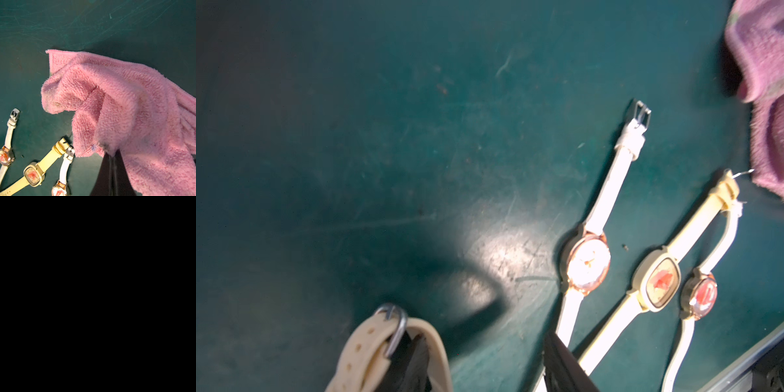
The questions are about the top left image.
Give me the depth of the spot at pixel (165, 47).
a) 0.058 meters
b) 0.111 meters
b
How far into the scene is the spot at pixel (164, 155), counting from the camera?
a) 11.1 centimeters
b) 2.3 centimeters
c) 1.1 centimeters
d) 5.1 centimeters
a
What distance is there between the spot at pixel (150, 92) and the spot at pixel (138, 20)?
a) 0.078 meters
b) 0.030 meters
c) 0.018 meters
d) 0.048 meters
a
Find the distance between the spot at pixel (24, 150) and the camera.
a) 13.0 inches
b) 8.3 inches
b
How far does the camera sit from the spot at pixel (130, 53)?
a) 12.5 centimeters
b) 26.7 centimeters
a
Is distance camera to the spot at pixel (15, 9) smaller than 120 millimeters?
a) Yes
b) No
b
